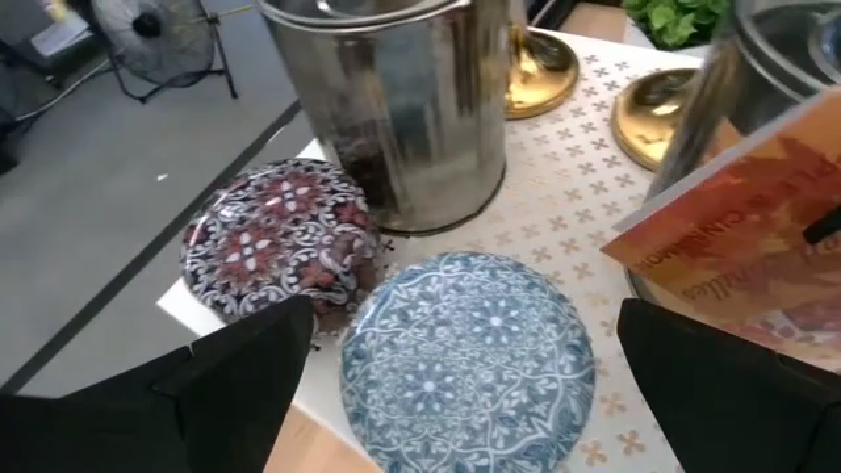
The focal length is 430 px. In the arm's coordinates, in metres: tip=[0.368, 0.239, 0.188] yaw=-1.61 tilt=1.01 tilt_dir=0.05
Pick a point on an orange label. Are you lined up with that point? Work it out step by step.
Orange label: at (761, 250)
Going straight down, the gripper lands at: (463, 315)
Offset right in the picture ≈ 0.058 m
Offset up in the picture ≈ -0.004 m
Picture right, in the arm's axes = (cos(yaw), sin(yaw)) = (cos(-1.61), sin(-1.61)) = (-0.039, -0.999)
Picture up, in the arm's axes = (-sin(yaw), cos(yaw)) = (0.999, -0.039)
Move = offset right × picture right + offset up × picture up = 0.058 × (-0.039, -0.999) + (-0.004) × (0.999, -0.039) = (-0.006, -0.058) m
New position = tip + move = (0.368, 0.239) + (-0.006, -0.058) = (0.362, 0.181) m
Distance to move = √((-0.006)² + (-0.058)²) = 0.058 m
Lined up (within 0.02 m)? 0.058 ≥ 0.02, so no
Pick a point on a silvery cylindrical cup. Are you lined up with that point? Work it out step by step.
Silvery cylindrical cup: at (393, 107)
Going straight down, the gripper lands at: (463, 315)
Offset right in the picture ≈ -0.016 m
Offset up in the picture ≈ 0.056 m
Picture right, in the arm's axes = (cos(yaw), sin(yaw)) = (cos(-1.61), sin(-1.61)) = (-0.039, -0.999)
Picture up, in the arm's axes = (-sin(yaw), cos(yaw)) = (0.999, -0.039)
Move = offset right × picture right + offset up × picture up = -0.016 × (-0.039, -0.999) + 0.056 × (0.999, -0.039) = (0.057, 0.014) m
New position = tip + move = (0.368, 0.239) + (0.057, 0.014) = (0.425, 0.253) m
Distance to move = √(0.057² + 0.014²) = 0.059 m
Lined up (within 0.02 m)? 0.059 ≥ 0.02, so no
